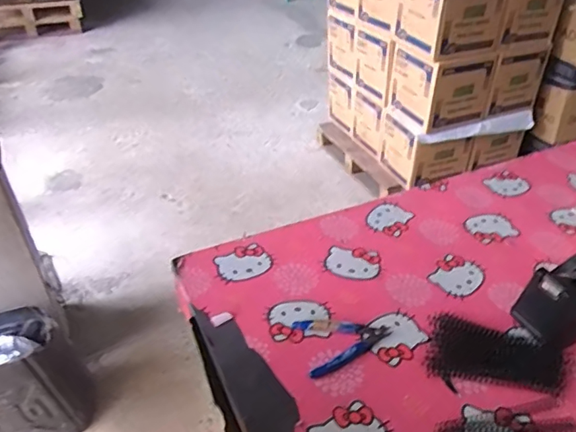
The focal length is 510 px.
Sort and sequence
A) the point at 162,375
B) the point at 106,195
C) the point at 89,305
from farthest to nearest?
1. the point at 106,195
2. the point at 89,305
3. the point at 162,375

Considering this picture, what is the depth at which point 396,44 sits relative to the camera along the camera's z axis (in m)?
2.241

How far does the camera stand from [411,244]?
801mm

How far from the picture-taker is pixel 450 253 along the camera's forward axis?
0.777 meters

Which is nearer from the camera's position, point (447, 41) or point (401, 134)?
point (447, 41)

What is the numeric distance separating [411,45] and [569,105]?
2.987 ft

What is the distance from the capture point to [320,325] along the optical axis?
0.653m

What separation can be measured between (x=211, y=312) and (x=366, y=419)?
250 millimetres

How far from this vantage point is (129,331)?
6.112ft

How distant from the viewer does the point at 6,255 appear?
1.433 meters

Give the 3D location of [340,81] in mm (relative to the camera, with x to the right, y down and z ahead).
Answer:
(299, -742, 2873)

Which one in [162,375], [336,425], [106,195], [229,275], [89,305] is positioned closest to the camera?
[336,425]

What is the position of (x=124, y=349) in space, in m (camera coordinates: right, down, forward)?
(-0.562, 0.465, 1.804)

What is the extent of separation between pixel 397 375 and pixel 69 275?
1.919 m

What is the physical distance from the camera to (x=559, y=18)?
7.352 ft

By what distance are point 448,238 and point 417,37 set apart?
149.8 cm

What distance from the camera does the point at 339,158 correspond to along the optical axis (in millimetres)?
2903

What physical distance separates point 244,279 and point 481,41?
178.3cm

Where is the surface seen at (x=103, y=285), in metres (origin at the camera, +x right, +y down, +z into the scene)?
(-0.735, 0.282, 2.114)

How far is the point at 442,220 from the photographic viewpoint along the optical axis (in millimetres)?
844

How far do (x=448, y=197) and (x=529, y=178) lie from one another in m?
0.190

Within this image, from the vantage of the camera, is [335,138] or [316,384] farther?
[335,138]

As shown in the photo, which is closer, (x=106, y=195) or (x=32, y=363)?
(x=32, y=363)
